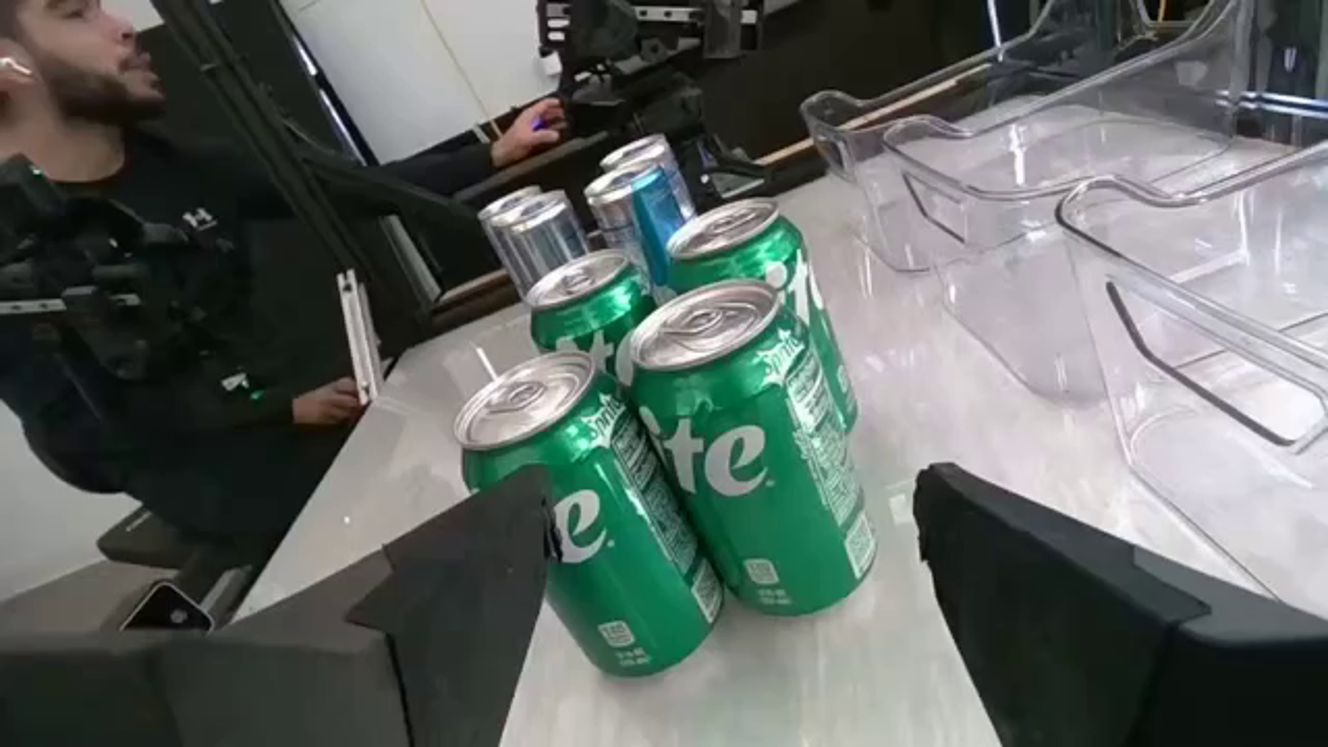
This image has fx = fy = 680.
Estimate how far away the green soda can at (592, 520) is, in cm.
25.8
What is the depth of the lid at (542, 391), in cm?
23.0
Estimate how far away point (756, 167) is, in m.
0.781
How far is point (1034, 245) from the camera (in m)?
0.283
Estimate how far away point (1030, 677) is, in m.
0.077
